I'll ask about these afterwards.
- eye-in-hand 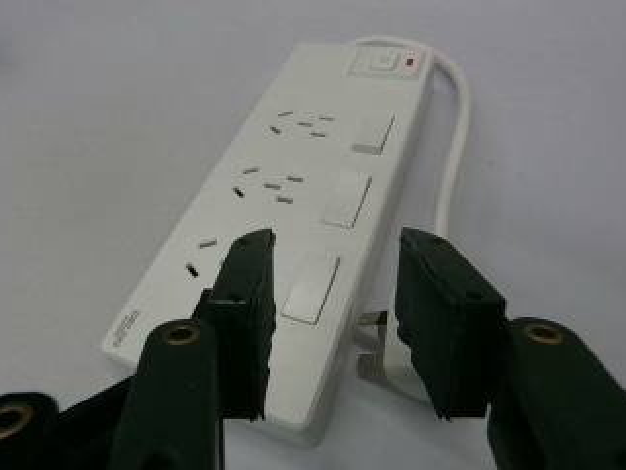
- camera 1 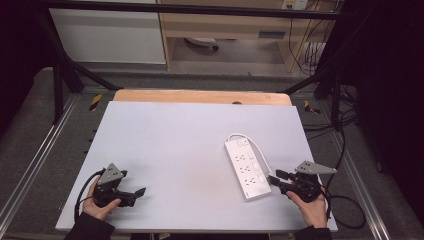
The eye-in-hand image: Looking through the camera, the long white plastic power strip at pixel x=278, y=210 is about 18.5cm away.
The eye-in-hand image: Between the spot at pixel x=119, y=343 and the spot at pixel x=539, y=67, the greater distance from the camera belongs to the spot at pixel x=539, y=67.
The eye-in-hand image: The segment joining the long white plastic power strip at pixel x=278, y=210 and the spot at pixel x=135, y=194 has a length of 10.4cm.
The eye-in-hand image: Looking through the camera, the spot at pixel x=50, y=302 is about 20.3cm away.
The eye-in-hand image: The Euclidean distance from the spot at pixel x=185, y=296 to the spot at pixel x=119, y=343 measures 2.9cm.
